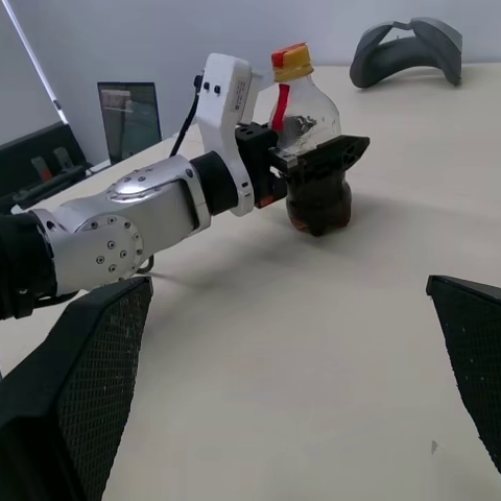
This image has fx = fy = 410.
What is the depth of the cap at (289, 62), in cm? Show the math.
Physical span ≈ 2.6 cm
Endpoints: (273, 67), (309, 58)
Span in the image = √((309 − 273)² + (67 − 58)²) = 37 px
Depth = focal length × physical span / span in the image = 410 × 2.6 / 37 = 28.8 cm
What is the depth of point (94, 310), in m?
0.074
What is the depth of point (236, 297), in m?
0.346
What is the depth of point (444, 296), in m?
0.096
